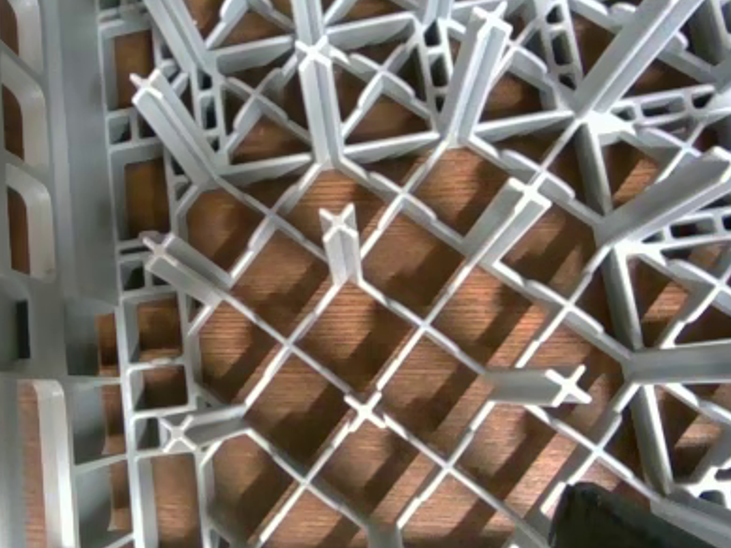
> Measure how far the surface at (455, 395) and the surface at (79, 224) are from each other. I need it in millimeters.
Best guess: 167 millimeters.
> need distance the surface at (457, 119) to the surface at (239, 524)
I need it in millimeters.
Around 187 millimeters, point to point.
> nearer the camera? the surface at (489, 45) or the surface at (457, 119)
The surface at (489, 45) is nearer.
